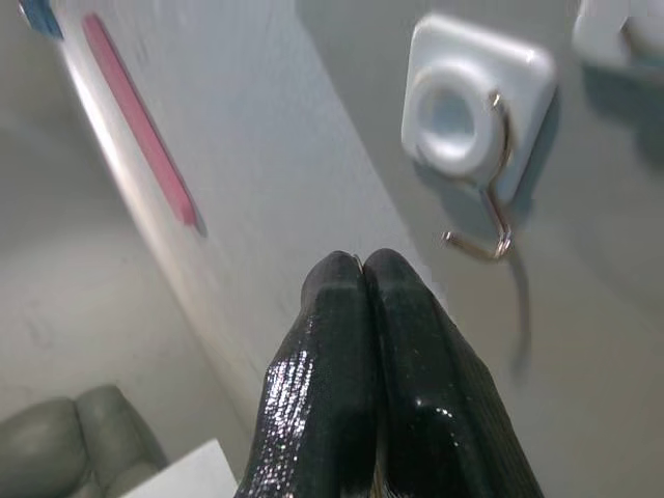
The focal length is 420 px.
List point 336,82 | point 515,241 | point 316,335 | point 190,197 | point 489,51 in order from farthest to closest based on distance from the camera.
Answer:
point 190,197 → point 336,82 → point 515,241 → point 489,51 → point 316,335

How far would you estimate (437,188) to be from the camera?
14.3cm

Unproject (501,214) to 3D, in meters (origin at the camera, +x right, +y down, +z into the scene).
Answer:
(0.049, -0.009, 0.121)

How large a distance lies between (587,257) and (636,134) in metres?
0.03

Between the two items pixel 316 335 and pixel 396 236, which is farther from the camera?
pixel 396 236

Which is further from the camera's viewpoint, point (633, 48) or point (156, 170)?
point (156, 170)

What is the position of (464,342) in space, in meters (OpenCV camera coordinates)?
(0.021, 0.016, 0.068)

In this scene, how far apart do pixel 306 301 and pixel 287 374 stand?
0.058 ft

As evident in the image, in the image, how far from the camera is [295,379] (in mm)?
61

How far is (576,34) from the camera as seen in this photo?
0.08m

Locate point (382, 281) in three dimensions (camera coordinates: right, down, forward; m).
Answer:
(0.010, 0.007, 0.080)

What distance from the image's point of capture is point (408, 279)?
0.08 meters

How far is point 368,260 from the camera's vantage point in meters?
0.10

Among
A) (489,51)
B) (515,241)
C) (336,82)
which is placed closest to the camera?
(489,51)

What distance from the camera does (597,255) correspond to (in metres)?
0.10

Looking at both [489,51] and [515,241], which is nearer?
[489,51]

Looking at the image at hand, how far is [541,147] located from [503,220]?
24 mm

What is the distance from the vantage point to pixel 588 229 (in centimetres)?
10.3

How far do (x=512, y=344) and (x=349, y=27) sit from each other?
0.12 metres

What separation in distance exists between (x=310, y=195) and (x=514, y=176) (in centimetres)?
13.3

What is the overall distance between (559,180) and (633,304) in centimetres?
3.5

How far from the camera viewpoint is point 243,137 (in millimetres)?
274

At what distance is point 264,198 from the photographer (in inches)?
11.68
